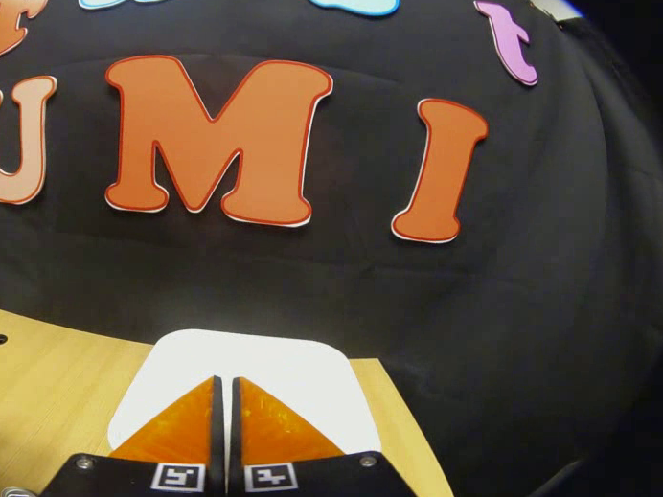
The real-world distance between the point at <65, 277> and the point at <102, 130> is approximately 34.9 centimetres.
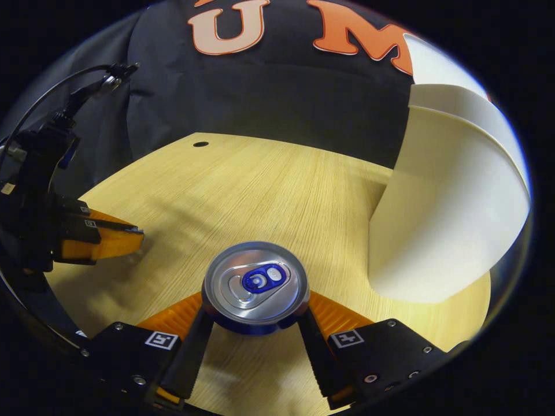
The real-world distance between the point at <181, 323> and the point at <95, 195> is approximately 40.2 centimetres.
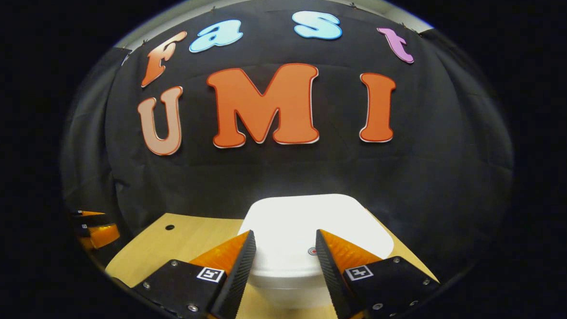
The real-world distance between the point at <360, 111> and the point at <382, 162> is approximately 22.5 centimetres.
